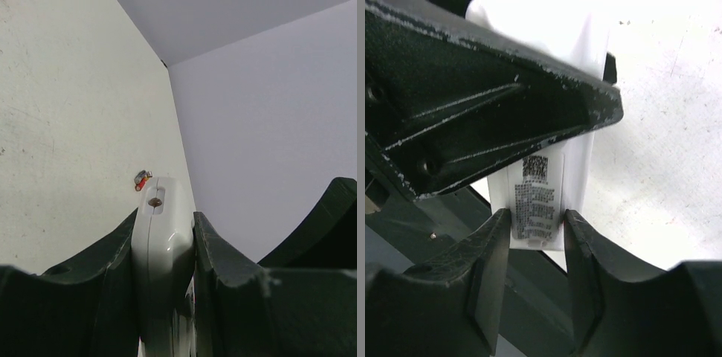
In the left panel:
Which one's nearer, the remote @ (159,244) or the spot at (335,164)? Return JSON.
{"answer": "remote @ (159,244)"}
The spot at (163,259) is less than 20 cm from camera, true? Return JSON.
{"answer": true}
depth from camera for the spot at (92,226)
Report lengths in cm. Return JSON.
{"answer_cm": 35.4}
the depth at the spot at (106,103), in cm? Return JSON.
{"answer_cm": 47.2}
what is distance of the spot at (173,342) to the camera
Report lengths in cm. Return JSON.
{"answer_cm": 10.5}
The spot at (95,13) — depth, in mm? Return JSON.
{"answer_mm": 515}
